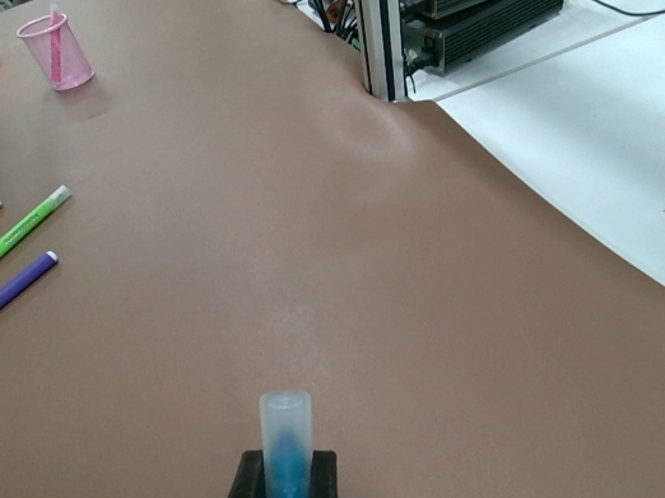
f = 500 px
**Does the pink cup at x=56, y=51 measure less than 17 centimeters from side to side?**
yes

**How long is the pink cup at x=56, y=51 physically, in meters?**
about 0.131 meters

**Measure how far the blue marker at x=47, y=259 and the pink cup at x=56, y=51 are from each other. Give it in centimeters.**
about 51.1 centimeters

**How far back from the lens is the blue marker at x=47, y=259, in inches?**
about 21.7 inches

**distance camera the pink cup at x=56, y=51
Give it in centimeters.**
about 84.9 centimeters

